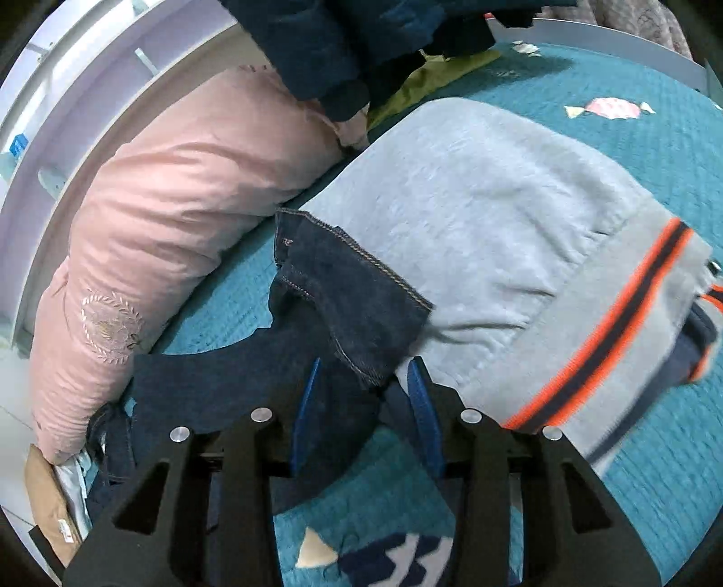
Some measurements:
Distance from camera: which is greater, the point at (380, 226) or the point at (224, 293)? Reply in plain English.
Answer:
The point at (224, 293) is the more distant one.
Distance from camera: which is greater, the point at (506, 209) or the point at (225, 340)? Reply in plain English.
Answer:
The point at (225, 340) is the more distant one.
Distance from camera: which is greater, the point at (134, 204) or the point at (339, 530)? Reply in plain English.
Answer:
The point at (134, 204) is the more distant one.
i need the depth for the point at (445, 295)
In metres, please. Reply in plain English.
Answer:
That's 0.144 metres.
What's the 3D distance the point at (224, 293) to the point at (506, 209) in metres? Reply in plain English.
Answer:
Best guess: 0.338 metres.
distance from the point at (339, 530) to the point at (225, 340) in metres? Reply in plain English.
Answer:
I get 0.231 metres.
